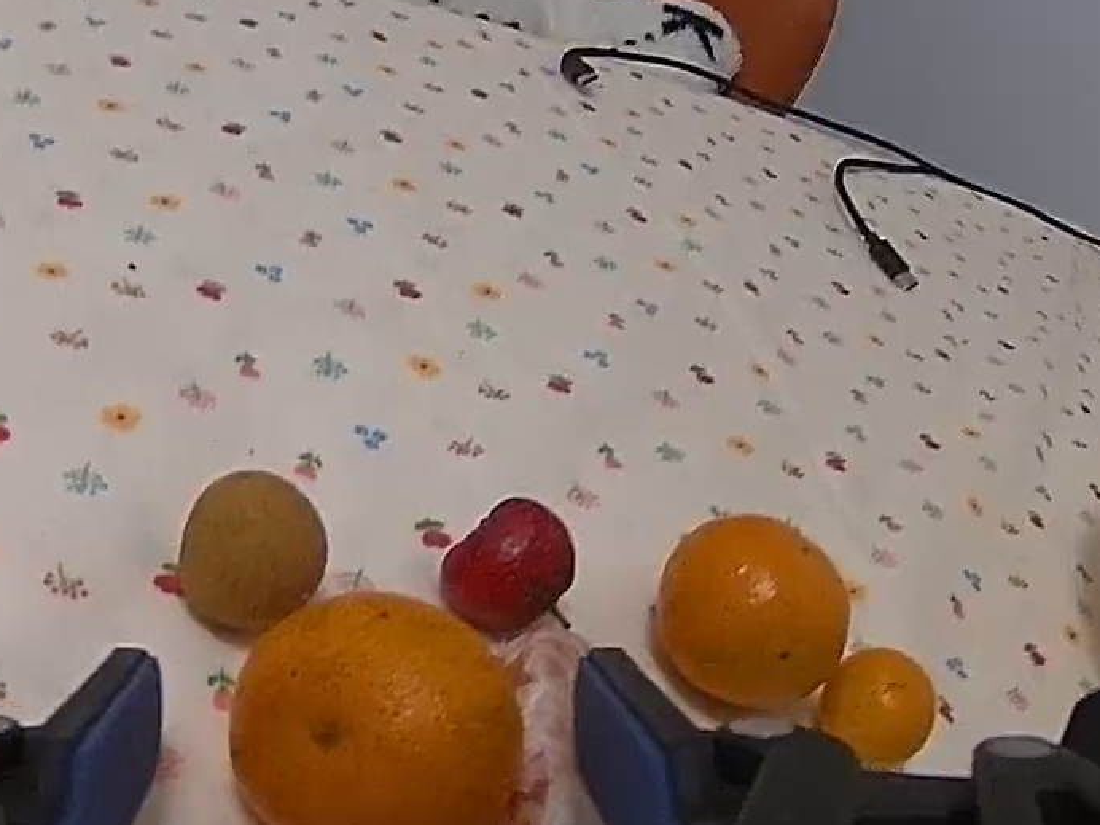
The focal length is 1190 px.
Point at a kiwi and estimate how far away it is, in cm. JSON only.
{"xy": [257, 548], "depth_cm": 19.4}
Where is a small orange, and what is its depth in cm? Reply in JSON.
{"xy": [371, 727], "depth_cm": 15.2}
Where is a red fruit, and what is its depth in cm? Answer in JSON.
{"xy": [513, 563], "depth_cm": 21.4}
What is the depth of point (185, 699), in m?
0.187
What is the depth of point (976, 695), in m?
0.262
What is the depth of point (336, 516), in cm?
23.4
